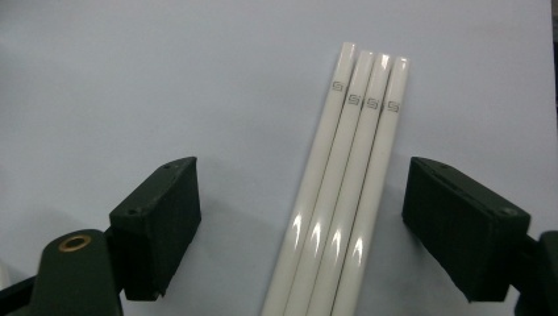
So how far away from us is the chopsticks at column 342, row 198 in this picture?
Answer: 101 mm
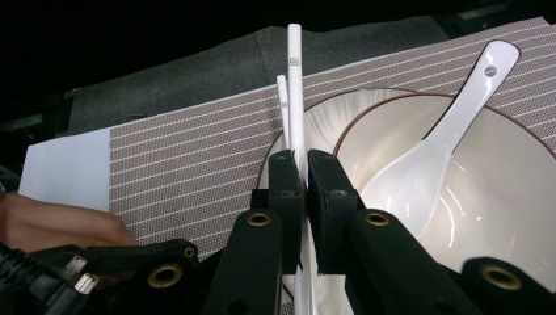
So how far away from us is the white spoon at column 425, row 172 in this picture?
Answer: 171 mm
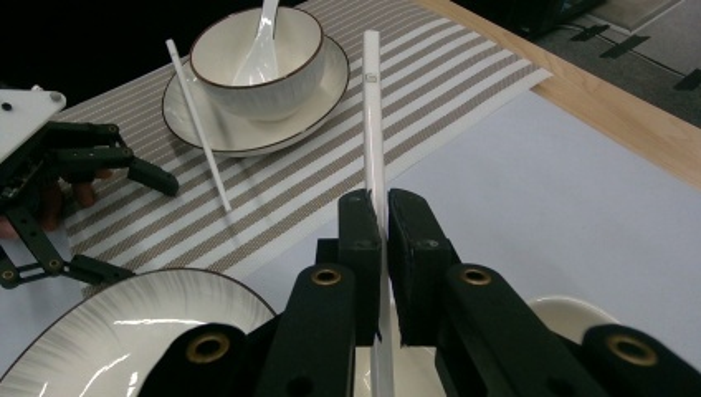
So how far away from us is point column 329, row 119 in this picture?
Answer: 345 mm
